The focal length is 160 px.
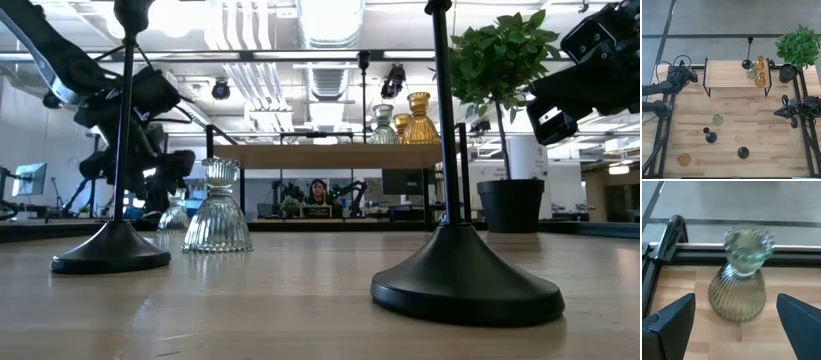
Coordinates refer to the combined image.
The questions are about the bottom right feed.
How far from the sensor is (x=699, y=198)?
1798 millimetres

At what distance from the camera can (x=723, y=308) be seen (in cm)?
17.7

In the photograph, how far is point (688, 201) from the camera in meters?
1.765

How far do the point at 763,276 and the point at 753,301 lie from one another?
0.051m

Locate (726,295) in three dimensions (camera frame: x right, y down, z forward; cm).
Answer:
(-0.5, 2.5, 16.6)

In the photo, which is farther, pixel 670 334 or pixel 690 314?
pixel 690 314

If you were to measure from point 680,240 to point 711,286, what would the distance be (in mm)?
94

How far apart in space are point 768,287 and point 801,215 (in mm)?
1742

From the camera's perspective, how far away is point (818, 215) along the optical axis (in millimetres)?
1708

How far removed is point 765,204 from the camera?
1782 mm

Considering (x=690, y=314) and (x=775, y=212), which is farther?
(x=775, y=212)

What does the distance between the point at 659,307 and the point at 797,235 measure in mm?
1550

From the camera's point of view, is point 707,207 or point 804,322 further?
point 707,207

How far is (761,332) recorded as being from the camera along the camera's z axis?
0.168 meters

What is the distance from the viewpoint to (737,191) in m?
1.915

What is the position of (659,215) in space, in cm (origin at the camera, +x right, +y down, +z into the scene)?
(-73.9, -56.0, 159.9)

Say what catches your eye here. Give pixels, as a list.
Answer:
- clear-grey holder [739,278]

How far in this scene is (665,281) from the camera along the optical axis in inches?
7.74
